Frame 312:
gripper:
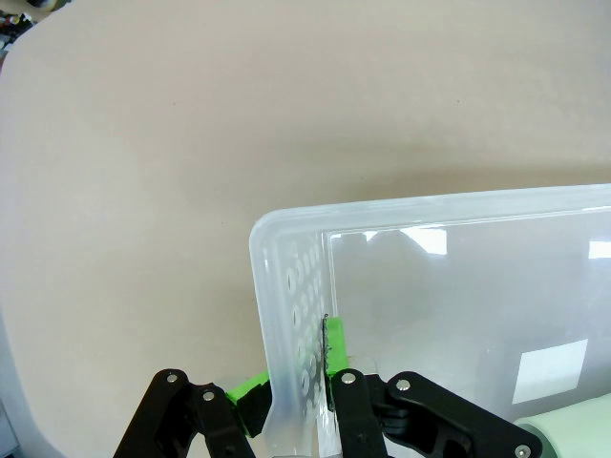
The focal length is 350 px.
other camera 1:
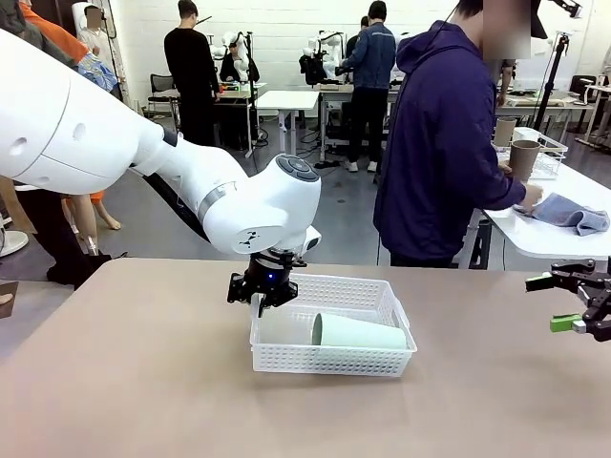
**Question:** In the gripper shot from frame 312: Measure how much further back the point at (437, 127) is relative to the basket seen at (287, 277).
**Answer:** Close to 7.3 centimetres.

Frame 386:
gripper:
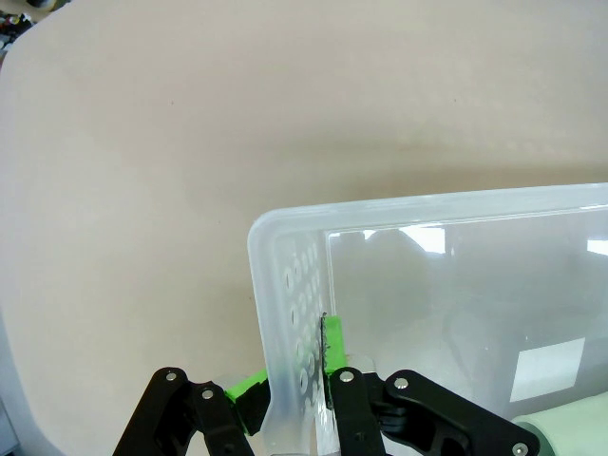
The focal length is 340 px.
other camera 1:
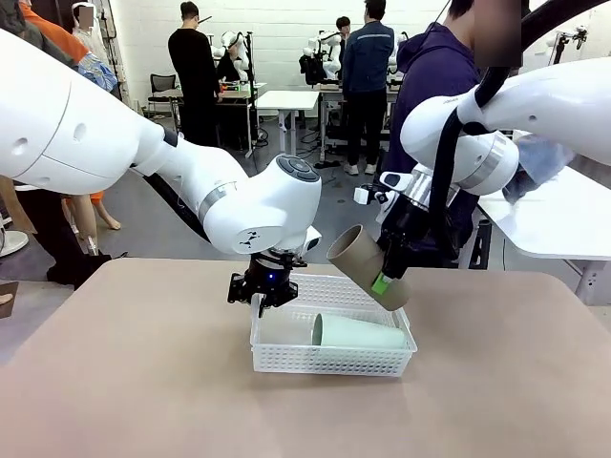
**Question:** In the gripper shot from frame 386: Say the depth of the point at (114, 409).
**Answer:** Approximately 25.4 centimetres.

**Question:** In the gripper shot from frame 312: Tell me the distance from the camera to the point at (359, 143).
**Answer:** Its depth is about 19.9 centimetres.

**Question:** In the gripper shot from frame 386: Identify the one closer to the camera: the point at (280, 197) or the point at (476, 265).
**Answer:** The closer one is the point at (476, 265).

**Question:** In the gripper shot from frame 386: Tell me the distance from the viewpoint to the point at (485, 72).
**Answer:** The camera is 18.1 centimetres from the point at (485, 72).

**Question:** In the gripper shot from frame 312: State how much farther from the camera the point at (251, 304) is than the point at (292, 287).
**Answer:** My estimate is 9.8 centimetres.

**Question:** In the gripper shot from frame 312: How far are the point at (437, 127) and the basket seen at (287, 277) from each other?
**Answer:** approx 13.9 centimetres

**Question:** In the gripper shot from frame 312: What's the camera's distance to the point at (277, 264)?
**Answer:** It's about 11.2 centimetres away.

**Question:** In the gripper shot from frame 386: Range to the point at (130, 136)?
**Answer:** The point at (130, 136) sits about 22.4 centimetres away.

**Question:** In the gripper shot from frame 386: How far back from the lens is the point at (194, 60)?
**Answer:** Its depth is about 21.2 centimetres.

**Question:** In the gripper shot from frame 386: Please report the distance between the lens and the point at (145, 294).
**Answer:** The point at (145, 294) sits about 23.3 centimetres away.

